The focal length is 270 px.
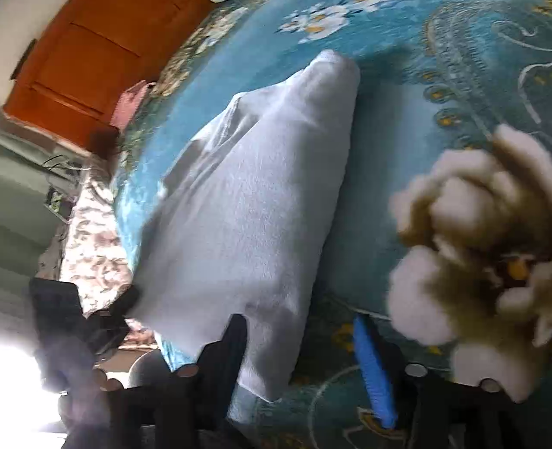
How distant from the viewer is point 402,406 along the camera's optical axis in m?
0.058

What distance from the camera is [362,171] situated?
0.546ft

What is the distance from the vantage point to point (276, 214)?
16.7 centimetres

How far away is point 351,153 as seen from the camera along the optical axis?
178mm

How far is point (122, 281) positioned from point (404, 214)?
3.043 feet

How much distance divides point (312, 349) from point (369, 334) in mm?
66

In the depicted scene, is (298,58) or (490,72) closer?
(490,72)

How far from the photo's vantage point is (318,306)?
0.156m

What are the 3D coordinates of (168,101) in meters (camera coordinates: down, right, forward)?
(-0.313, -0.272, 0.573)

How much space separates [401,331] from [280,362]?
0.241ft

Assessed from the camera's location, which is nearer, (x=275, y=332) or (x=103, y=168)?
(x=275, y=332)

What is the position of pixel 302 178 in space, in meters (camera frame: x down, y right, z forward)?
(-0.029, 0.016, 0.164)

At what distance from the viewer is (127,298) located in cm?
23.0

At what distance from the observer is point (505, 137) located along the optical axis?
0.106 meters

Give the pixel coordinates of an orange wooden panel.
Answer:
(106,42)

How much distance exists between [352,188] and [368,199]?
16mm

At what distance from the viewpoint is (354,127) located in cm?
18.4

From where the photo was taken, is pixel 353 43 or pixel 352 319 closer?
pixel 352 319
